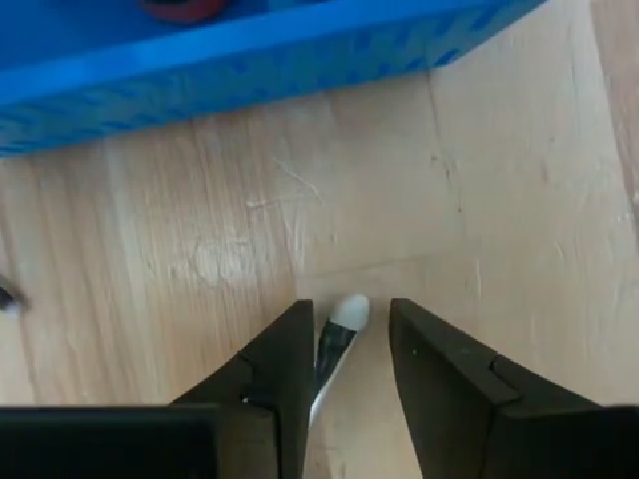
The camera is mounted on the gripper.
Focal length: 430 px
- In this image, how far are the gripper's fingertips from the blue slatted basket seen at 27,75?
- approximately 0.083 meters
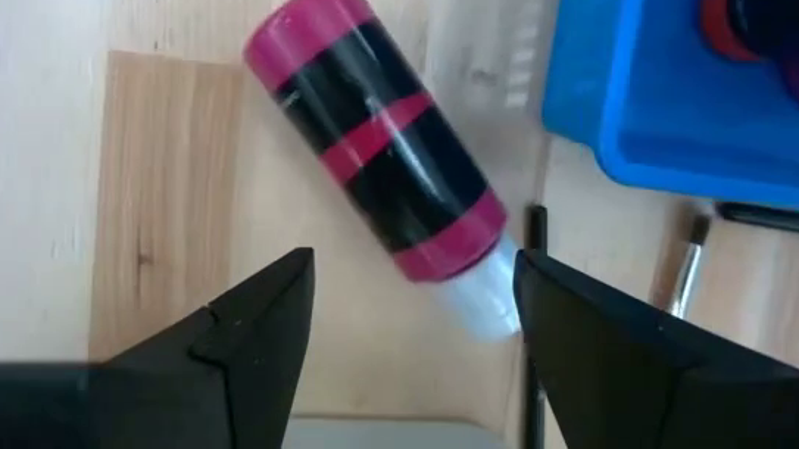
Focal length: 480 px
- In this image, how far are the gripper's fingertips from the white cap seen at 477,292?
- approximately 0.025 meters
